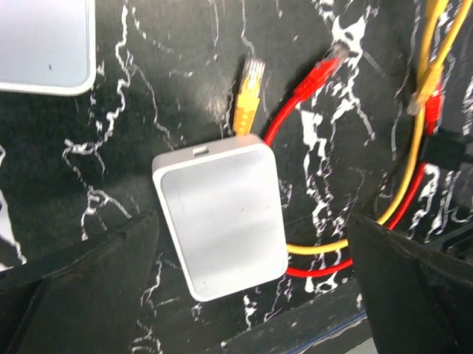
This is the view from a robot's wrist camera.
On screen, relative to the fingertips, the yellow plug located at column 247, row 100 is higher.
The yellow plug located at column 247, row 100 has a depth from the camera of 19.2 centimeters.
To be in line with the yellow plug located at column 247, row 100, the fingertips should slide 0.3 centimeters to the left.
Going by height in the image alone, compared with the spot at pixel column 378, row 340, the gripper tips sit higher.
